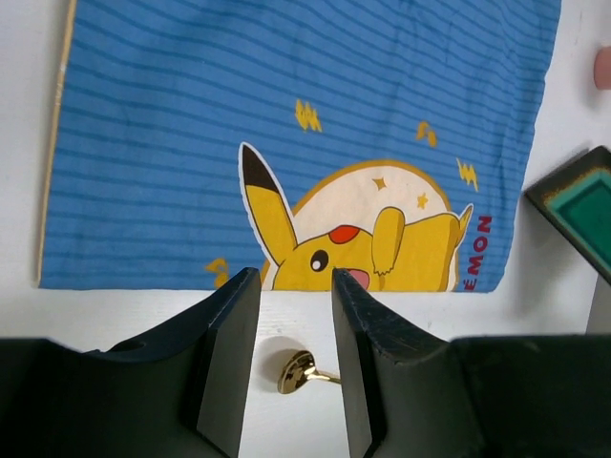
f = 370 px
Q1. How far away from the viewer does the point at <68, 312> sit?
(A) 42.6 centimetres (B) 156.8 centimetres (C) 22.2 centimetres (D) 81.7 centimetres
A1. (C) 22.2 centimetres

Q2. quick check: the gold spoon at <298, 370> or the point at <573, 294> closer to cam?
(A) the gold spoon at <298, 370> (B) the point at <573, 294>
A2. (A) the gold spoon at <298, 370>

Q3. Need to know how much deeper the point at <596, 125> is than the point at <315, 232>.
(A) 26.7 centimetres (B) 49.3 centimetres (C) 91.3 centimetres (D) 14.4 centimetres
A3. (A) 26.7 centimetres

